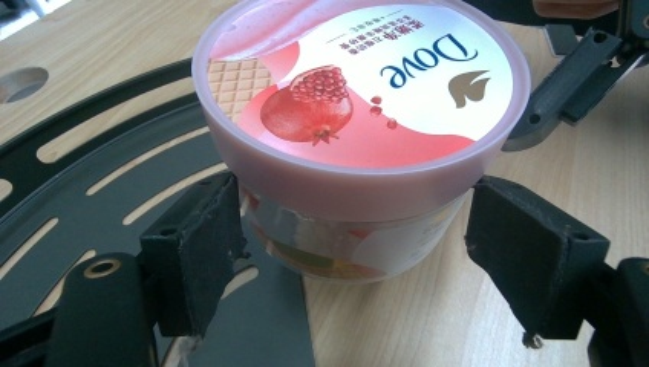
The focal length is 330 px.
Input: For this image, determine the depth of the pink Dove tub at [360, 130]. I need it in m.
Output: It's 0.074 m away.
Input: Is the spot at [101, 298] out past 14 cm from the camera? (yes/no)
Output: No.
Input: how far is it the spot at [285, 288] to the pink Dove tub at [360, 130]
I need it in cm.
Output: Around 12.5 cm.
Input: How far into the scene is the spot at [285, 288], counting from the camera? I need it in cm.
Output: I'd estimate 17.5 cm.
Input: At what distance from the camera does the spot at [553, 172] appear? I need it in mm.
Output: About 209 mm.
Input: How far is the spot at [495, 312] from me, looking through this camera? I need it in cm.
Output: That's 16.4 cm.
